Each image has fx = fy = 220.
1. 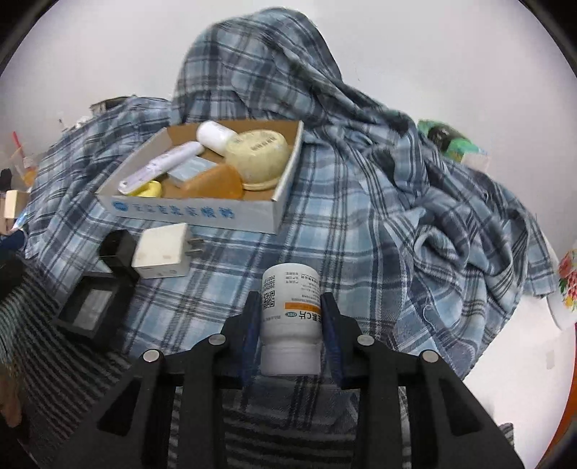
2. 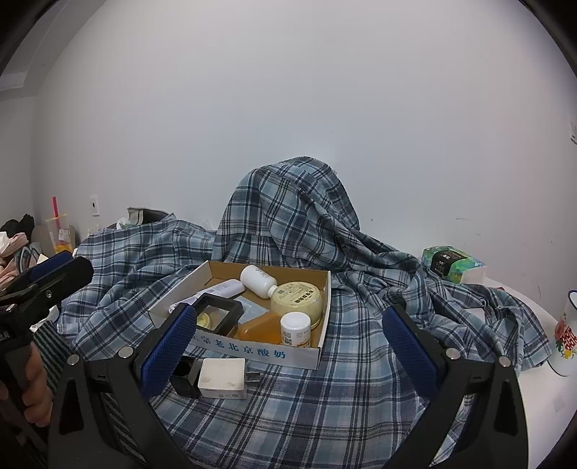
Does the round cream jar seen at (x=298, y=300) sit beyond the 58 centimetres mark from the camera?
No.
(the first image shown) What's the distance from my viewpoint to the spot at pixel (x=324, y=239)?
19.9 centimetres.
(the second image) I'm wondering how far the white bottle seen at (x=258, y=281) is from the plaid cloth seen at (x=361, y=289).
17.1 centimetres.
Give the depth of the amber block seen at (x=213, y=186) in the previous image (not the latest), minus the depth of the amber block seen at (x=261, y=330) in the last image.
-4.8 centimetres.
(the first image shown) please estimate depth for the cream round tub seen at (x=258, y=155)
21.0 centimetres.
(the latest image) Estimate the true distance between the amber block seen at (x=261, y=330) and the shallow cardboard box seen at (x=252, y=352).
3.0 centimetres.
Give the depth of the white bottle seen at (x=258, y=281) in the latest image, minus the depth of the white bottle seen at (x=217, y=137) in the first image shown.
8.6 centimetres.
